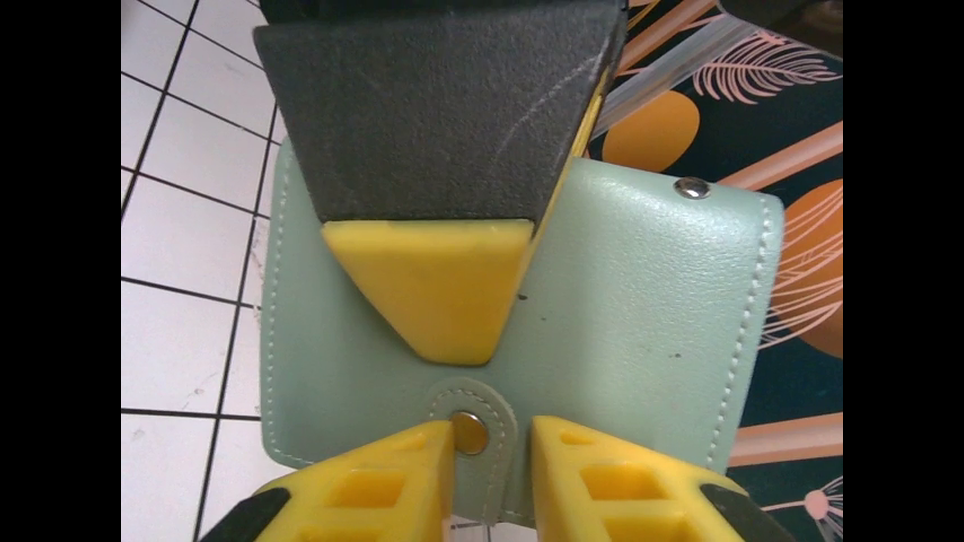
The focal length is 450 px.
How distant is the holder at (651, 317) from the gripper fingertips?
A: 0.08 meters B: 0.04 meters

B

